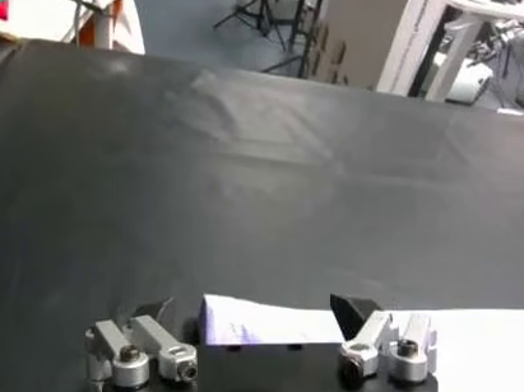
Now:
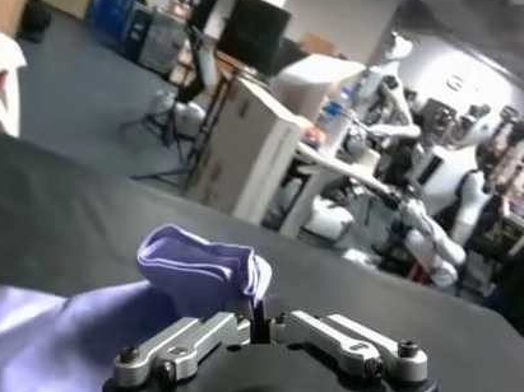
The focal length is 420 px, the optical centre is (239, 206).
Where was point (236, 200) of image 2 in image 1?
[378, 76]
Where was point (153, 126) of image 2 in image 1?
[247, 17]
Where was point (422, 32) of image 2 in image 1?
out of view
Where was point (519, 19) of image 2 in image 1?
out of view
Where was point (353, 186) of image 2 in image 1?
[500, 32]
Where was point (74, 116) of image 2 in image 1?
[169, 27]
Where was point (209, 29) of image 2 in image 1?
out of view
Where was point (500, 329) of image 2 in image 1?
out of view
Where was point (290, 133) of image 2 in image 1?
out of view
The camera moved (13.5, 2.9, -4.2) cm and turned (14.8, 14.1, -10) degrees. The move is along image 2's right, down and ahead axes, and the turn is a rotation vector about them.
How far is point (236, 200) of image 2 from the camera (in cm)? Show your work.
Same point in image 1: (378, 76)
Lens distortion: small
With the camera's turn undone = (378, 76) rotated by (-14.8, -14.1, 10) degrees = (276, 207)
Parallax in x = 276 − 236 = 40 px
Pixels from centre = 276 − 239 = 37 px
Depth = (focal length × move right − pixels from centre × move ahead) / parallax = (420 × 13.5 − 37 × (-4.2)) / 40 = (5670 − (-155.4)) / 40 = 5825.4 / 40 = 145.6 cm
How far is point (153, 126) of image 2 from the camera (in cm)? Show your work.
Same point in image 1: (247, 17)
Lens distortion: small
With the camera's turn undone = (247, 17) rotated by (-14.8, -14.1, 10) degrees = (167, 129)
Parallax in x = 167 − 153 = 14 px
Pixels from centre = 167 − 239 = -72 px
Depth = (focal length × move right − pixels from centre × move ahead) / parallax = (420 × 13.5 − (-72) × (-4.2)) / 14 = (5670 − 302.4) / 14 = 5367.6 / 14 = 383.4 cm
